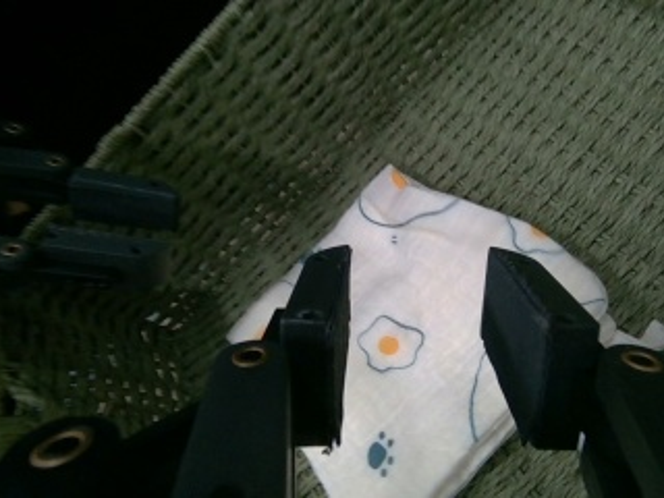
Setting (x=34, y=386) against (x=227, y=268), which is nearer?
(x=34, y=386)

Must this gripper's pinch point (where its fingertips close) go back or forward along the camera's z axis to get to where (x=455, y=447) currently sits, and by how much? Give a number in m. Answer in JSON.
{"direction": "forward", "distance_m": 0.064}

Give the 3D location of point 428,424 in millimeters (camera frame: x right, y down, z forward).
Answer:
(41, 74, 188)

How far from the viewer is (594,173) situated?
20.7 cm

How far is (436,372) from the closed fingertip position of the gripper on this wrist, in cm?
10.2

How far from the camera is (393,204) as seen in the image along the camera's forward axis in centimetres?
24.0

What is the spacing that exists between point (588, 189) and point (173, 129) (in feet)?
0.689

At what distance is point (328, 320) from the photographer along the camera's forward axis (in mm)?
75

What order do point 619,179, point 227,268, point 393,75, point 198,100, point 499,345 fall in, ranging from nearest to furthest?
point 499,345 → point 619,179 → point 198,100 → point 393,75 → point 227,268

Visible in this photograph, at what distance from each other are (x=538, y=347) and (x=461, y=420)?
12.3cm

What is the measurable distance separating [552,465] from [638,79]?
188mm

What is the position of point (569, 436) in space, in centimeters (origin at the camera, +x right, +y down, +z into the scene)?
(3.9, 3.1, 7.0)

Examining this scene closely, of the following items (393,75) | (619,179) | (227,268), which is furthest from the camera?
(227,268)

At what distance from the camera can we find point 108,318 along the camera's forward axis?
28.3cm

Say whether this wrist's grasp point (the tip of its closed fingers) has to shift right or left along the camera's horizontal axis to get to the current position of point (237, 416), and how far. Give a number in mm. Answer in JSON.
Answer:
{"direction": "left", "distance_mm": 31}

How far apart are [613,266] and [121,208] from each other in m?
0.209

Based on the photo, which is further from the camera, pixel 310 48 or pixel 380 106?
pixel 380 106

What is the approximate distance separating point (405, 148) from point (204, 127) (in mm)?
118

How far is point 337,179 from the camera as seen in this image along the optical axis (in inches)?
11.87

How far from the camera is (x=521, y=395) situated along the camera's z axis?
0.075 meters

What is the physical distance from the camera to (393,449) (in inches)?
7.65

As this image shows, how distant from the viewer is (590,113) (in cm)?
22.0

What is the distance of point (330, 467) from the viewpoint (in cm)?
21.1

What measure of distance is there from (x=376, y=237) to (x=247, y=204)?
91 millimetres

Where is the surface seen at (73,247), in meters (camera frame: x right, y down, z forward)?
(-0.089, 0.000, 0.165)

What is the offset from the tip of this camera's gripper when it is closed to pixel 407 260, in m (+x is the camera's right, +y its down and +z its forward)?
(0.019, -0.001, 0.112)

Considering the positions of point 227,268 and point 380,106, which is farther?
point 227,268
